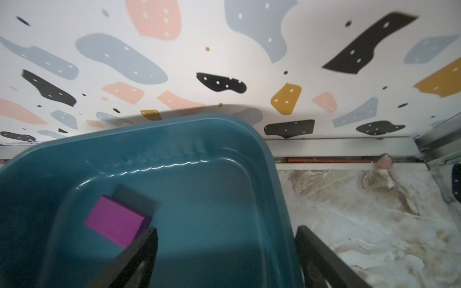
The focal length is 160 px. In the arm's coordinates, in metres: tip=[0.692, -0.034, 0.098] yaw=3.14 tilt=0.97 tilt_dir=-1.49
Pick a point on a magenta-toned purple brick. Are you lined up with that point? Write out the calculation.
Magenta-toned purple brick: pixel (114, 220)
Going straight down, the gripper lands at: (236, 236)
Offset right in the picture ≈ -0.119 m
Offset up in the picture ≈ 0.012 m
Picture right, in the arm's axes = (cos(yaw), sin(yaw)) = (cos(3.14), sin(3.14)) = (-1.000, 0.002)
Picture up, in the arm's axes = (-sin(yaw), cos(yaw)) = (-0.002, -1.000)
Move = offset right × picture right + offset up × picture up = -0.119 × (-1.000, 0.002) + 0.012 × (-0.002, -1.000) = (0.119, -0.012) m
Goal = tip + move = (0.692, -0.034) + (0.119, -0.012) = (0.811, -0.046) m
Distance to move = √(0.119² + (-0.012)²) = 0.120 m
Lined up (within 0.02 m)? 0.120 ≥ 0.02, so no
